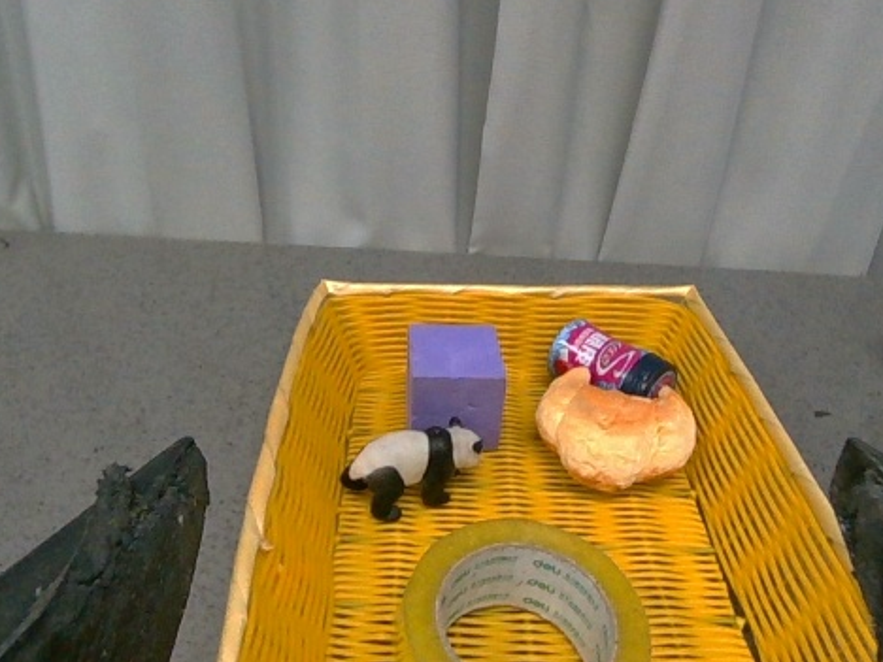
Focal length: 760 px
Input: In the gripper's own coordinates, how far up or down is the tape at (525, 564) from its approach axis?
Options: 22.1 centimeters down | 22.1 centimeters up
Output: 22.1 centimeters down
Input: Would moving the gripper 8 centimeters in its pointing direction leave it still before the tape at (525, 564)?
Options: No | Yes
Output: Yes
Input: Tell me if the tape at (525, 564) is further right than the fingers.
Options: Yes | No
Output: Yes
